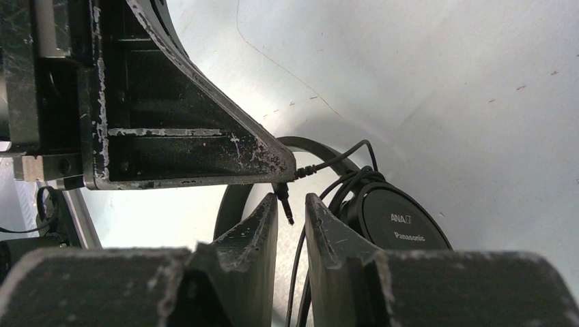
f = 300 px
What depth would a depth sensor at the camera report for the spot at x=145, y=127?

12.7 cm.

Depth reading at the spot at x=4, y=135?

12.2 cm.

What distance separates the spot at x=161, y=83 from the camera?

12.6 cm.

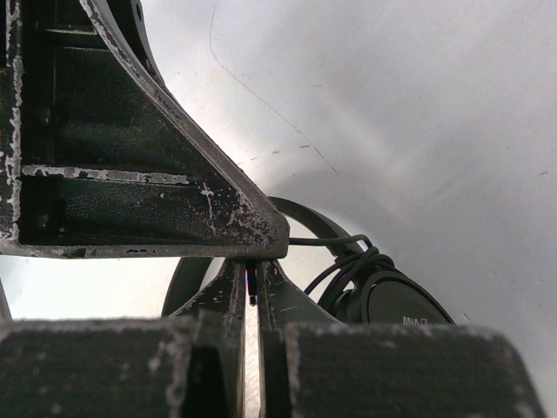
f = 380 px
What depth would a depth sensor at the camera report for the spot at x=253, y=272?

12.5 cm.

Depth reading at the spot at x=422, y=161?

19.4 cm.

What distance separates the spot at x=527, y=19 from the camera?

18.3 cm.

